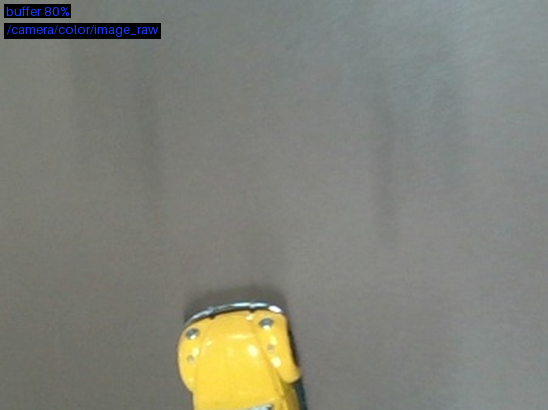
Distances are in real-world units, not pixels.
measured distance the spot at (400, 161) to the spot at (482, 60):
50mm
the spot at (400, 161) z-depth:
249mm
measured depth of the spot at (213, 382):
243mm
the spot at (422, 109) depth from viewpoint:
247mm
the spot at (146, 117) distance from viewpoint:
266mm
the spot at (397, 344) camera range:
252mm
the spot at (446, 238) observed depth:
247mm
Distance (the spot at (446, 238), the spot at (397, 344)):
49mm
